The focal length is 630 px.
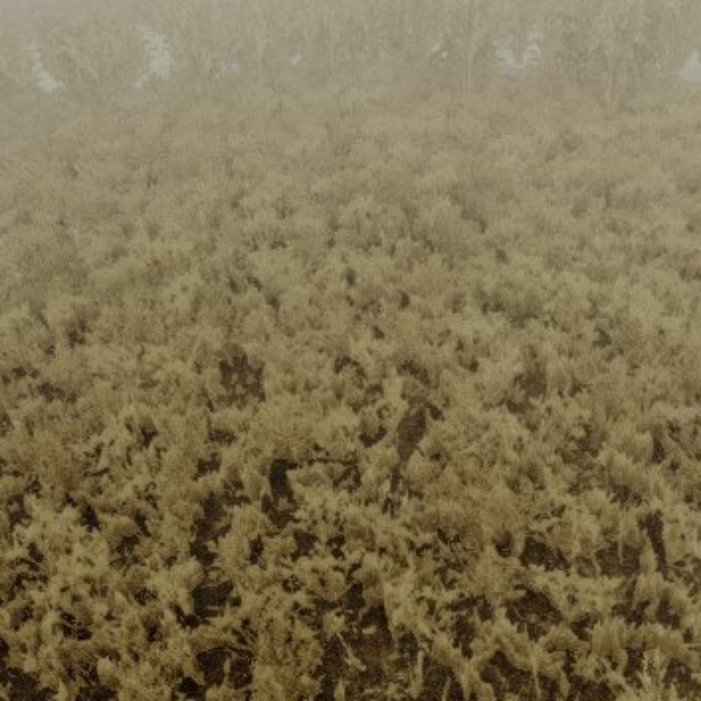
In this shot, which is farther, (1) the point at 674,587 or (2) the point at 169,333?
(2) the point at 169,333

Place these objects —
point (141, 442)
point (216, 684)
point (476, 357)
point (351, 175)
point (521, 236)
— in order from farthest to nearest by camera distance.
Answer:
1. point (351, 175)
2. point (521, 236)
3. point (476, 357)
4. point (141, 442)
5. point (216, 684)

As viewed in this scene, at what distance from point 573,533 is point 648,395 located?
1562 millimetres

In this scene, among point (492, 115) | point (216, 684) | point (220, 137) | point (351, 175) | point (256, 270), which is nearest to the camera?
point (216, 684)

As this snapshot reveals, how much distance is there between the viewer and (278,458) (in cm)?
574

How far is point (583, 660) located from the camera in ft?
14.3

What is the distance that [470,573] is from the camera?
4541 mm

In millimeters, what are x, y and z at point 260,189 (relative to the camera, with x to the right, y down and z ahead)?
(-1392, -2496, 9389)

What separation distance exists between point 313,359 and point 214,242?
325 cm

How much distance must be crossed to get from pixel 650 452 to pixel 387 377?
2.36 metres

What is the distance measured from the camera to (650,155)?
9192mm

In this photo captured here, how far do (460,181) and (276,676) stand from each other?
255 inches

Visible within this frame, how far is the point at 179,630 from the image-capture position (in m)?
4.44

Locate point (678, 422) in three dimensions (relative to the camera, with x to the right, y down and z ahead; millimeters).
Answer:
(2633, 542, 5475)

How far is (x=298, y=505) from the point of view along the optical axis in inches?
217

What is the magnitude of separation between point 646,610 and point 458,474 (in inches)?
57.6

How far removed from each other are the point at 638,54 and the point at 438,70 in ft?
11.3

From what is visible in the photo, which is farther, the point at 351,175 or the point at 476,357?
the point at 351,175

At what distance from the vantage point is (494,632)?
435cm

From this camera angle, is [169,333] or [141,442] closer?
[141,442]

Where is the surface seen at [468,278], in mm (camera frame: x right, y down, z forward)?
(1301, -847, 7174)

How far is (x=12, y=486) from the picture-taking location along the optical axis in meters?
5.34

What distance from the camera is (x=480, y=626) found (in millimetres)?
4507
